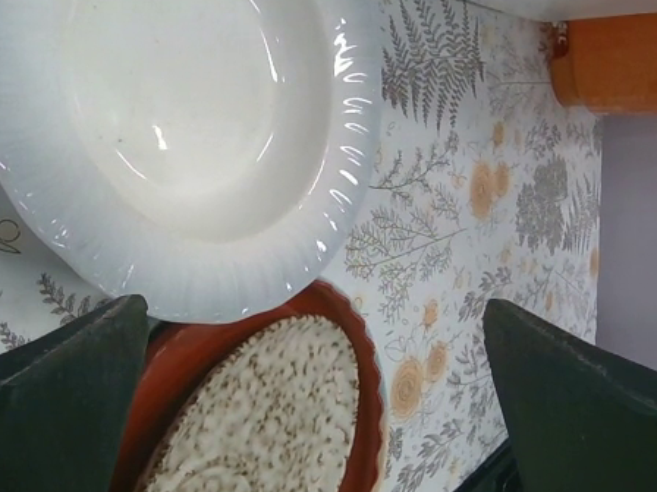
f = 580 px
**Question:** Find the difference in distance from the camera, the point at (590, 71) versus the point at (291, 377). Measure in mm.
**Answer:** 278

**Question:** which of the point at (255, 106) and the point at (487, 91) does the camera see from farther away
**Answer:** point at (487, 91)

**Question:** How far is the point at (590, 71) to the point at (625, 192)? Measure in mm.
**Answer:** 278

